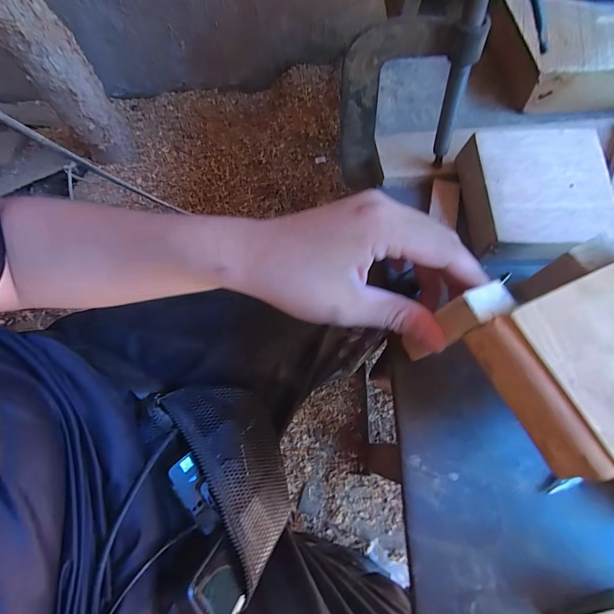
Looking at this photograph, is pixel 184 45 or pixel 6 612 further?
pixel 184 45

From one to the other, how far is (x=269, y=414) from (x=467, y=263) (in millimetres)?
289

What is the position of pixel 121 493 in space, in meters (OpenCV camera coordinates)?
(-0.152, 0.151, 0.287)

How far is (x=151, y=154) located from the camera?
106.2 centimetres

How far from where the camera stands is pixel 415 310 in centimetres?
19.7

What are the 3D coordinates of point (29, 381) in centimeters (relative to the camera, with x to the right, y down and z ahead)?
(-23.2, 6.1, 28.7)

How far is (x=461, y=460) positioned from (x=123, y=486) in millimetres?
262

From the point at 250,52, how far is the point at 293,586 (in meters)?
1.318

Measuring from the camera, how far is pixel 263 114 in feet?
3.700

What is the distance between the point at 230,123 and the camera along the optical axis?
1141 millimetres

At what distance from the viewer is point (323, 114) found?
1072 millimetres

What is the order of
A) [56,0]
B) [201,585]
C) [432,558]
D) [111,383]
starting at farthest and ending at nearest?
[56,0], [111,383], [201,585], [432,558]

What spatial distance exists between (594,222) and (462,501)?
0.202 metres

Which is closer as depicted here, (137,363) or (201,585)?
(201,585)

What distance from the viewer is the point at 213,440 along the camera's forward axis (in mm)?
342

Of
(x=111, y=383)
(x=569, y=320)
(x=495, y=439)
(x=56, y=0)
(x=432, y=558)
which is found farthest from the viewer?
(x=56, y=0)

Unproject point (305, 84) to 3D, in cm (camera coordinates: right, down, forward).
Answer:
(-0.6, -71.8, 108.8)

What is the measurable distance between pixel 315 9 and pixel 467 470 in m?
1.205

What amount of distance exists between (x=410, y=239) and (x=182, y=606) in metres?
0.335

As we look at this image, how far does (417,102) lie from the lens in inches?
12.89

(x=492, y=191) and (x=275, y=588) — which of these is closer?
(x=492, y=191)

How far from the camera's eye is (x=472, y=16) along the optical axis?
0.620ft

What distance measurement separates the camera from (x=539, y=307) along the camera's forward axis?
16.1cm
